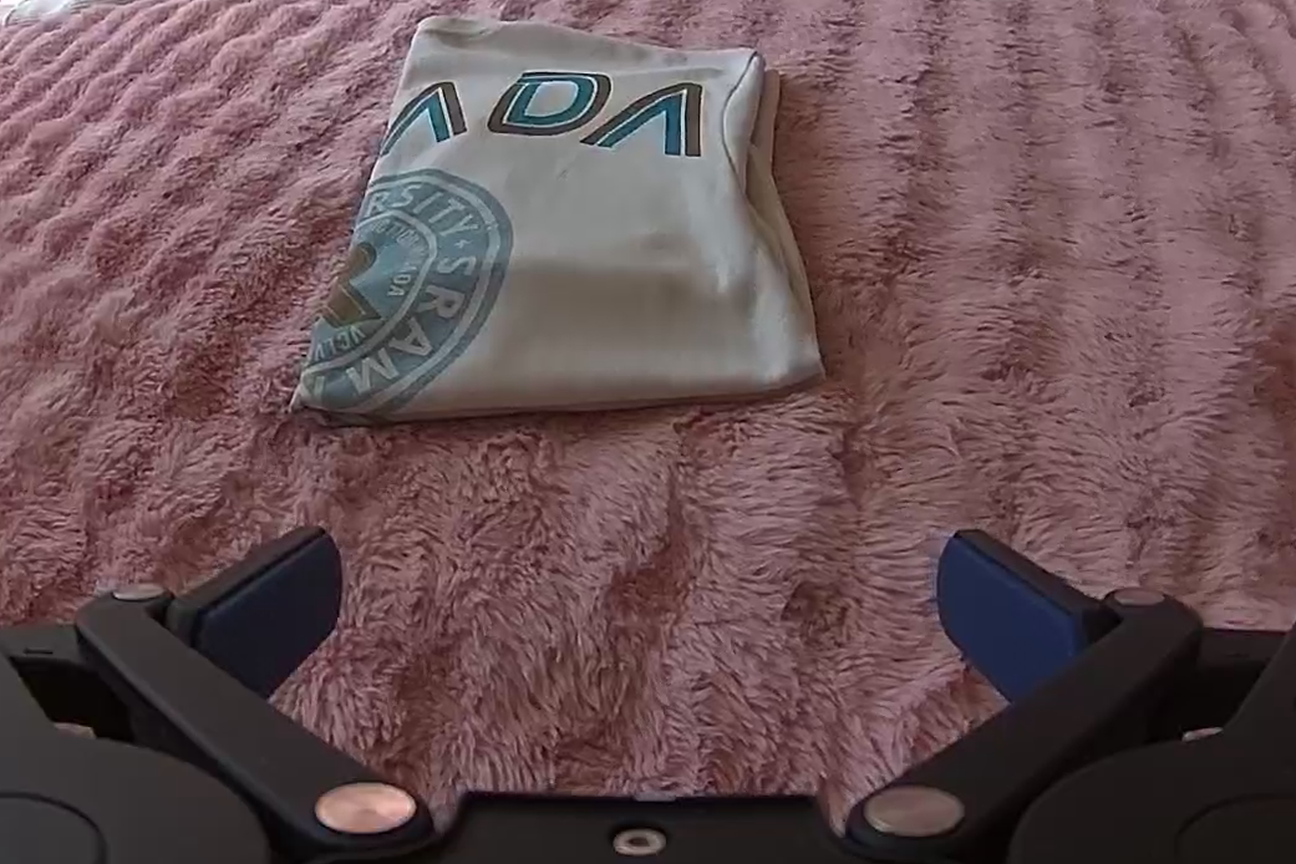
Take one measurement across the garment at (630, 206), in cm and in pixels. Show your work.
Actual span ≈ 22.6 cm
Endpoints: (357, 222), (779, 198)
Span in the image = √((779 - 357)² + (222 - 198)²) = 423 px
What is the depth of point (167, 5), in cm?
80.4
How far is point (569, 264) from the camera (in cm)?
42.7
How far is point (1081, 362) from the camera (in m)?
0.39
